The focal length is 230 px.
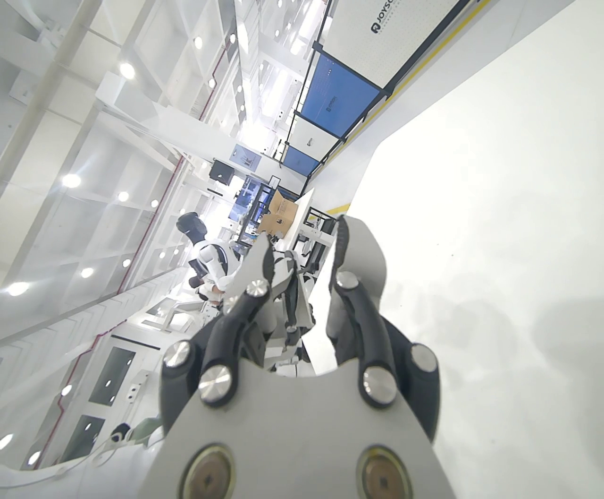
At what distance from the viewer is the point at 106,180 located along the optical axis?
3.988m

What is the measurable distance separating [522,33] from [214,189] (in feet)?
18.062

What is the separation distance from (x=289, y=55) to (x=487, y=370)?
21.406 feet

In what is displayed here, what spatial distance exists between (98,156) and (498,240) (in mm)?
5459

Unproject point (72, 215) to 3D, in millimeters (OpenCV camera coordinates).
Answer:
(-4092, -429, 3635)

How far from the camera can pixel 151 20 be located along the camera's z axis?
3.472m

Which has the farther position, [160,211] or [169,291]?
[169,291]

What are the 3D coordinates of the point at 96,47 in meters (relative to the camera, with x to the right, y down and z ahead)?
(-3.047, -2.781, 2.984)

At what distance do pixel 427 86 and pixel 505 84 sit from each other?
6.671ft

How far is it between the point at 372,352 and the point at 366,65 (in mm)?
3084

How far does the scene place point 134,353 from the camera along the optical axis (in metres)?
4.735

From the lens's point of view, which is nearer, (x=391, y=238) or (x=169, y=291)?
(x=391, y=238)

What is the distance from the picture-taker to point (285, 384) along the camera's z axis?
5.7cm

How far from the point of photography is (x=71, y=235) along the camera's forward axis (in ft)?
12.174

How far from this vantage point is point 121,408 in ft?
14.289

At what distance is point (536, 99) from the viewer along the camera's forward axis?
22.9 cm

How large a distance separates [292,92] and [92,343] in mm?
7147

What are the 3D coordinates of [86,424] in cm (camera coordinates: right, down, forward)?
(-442.0, 369.4, 412.7)

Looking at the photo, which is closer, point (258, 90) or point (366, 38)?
point (366, 38)

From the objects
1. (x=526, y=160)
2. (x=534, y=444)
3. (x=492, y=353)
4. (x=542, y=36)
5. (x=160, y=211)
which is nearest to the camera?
(x=534, y=444)

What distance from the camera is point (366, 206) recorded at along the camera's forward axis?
524 mm

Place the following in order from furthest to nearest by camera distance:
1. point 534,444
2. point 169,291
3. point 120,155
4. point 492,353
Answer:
point 169,291, point 120,155, point 492,353, point 534,444

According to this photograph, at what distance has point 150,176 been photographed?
4954 mm
